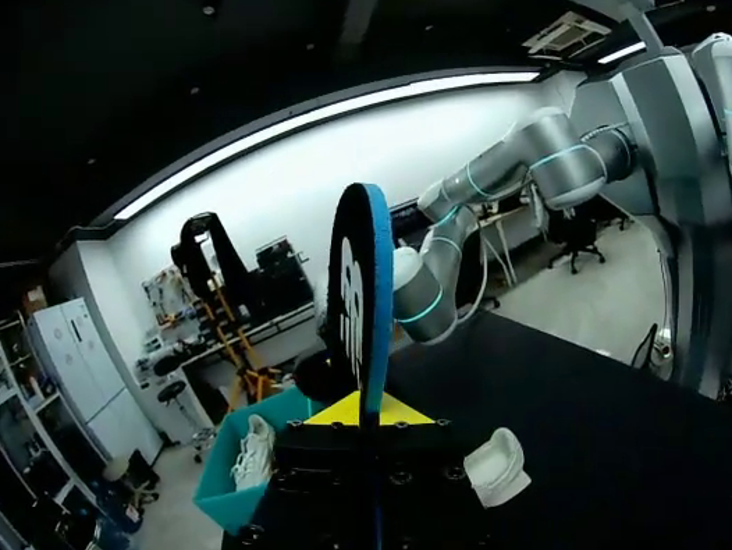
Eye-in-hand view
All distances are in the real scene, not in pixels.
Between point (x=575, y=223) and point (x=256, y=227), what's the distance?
3.57 metres

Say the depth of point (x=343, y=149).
3.13 metres

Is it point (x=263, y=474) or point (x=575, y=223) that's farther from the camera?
point (x=575, y=223)

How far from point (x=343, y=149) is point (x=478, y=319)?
2.74 metres

